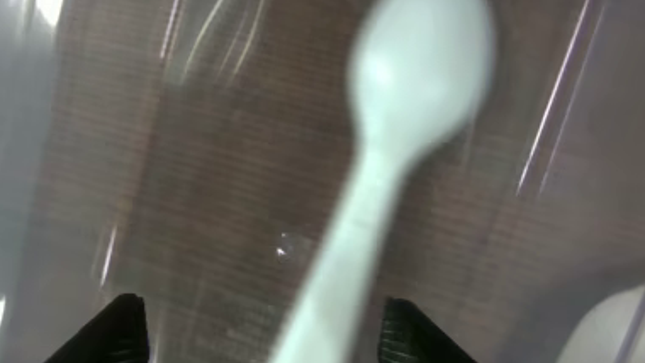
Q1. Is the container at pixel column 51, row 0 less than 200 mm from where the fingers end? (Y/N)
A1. Y

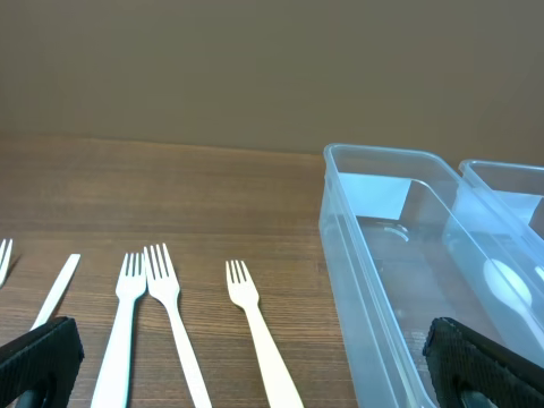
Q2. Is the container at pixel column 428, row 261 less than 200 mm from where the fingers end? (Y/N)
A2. N

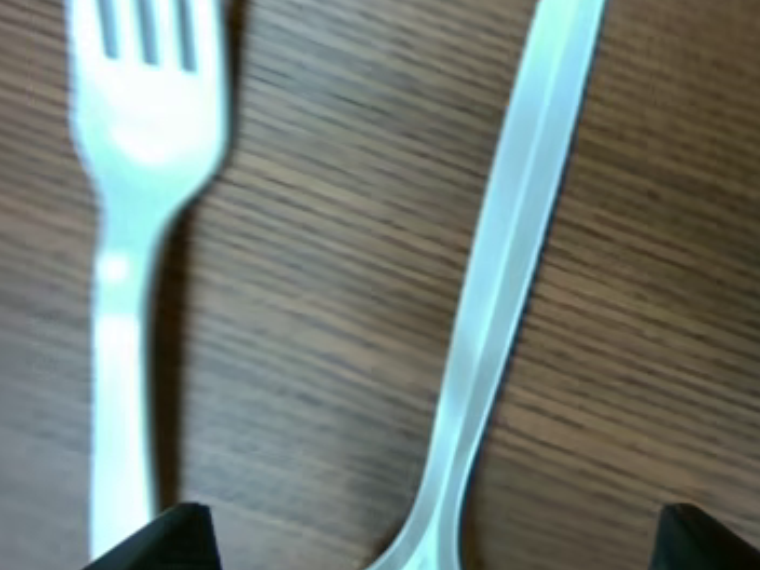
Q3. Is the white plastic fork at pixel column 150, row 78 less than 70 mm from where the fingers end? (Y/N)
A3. N

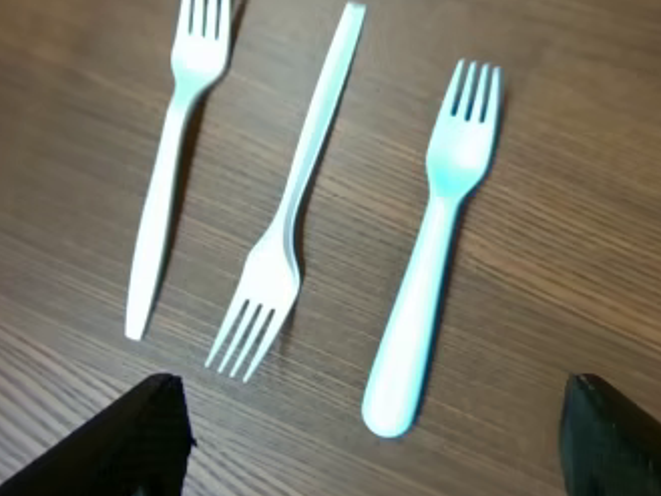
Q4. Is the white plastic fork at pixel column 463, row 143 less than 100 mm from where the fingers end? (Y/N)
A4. N

